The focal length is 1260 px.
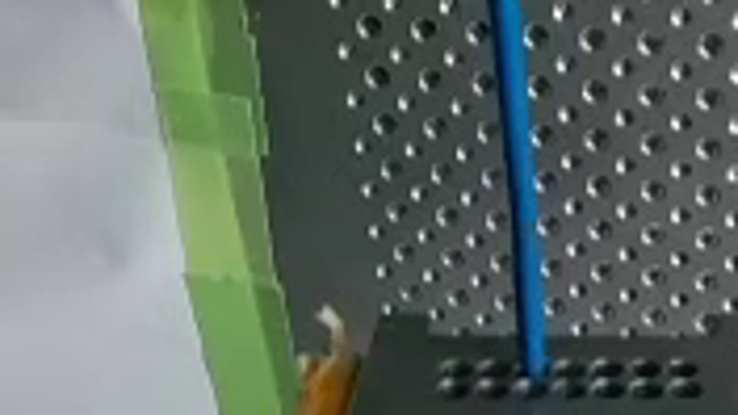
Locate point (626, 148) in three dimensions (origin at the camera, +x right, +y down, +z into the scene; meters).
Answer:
(0.092, -0.021, 0.443)

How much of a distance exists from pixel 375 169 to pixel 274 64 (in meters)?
0.054

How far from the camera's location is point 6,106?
21.17 inches

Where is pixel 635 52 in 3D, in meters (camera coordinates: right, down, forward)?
(0.089, -0.053, 0.419)

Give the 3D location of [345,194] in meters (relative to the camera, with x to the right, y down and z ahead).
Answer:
(-0.009, -0.005, 0.498)

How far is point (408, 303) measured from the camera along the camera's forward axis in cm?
52.2

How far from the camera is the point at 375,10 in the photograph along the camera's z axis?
444mm

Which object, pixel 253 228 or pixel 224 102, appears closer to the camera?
pixel 224 102

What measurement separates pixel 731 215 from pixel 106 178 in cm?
25.4

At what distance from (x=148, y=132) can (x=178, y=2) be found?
0.211 ft

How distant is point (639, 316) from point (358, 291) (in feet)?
0.385

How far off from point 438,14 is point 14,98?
191 millimetres

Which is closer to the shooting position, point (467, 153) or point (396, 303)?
point (467, 153)

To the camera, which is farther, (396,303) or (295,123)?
(396,303)

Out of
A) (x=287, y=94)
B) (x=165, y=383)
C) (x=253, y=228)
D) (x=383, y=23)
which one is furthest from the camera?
(x=165, y=383)

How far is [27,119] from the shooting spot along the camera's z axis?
536 mm

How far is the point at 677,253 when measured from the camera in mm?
466

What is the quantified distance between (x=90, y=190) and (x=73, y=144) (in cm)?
2.2

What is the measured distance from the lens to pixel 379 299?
0.525 meters

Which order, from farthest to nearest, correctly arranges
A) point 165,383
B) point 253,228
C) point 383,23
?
point 165,383 → point 253,228 → point 383,23

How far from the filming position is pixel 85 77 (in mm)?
510

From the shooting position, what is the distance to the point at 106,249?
0.562 metres

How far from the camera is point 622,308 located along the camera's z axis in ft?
1.595
